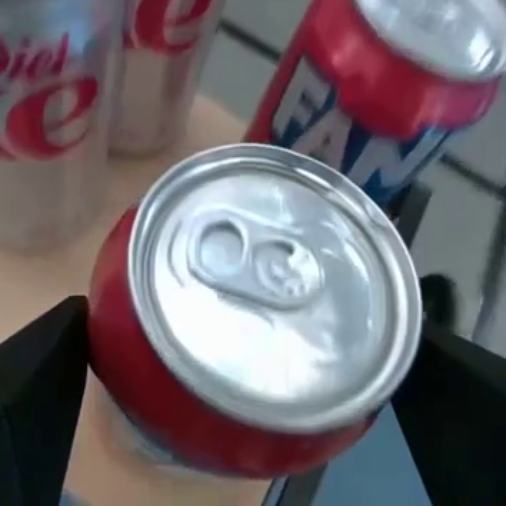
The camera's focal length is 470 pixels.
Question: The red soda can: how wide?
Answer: 0.060 metres

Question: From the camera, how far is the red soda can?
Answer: 0.076 metres

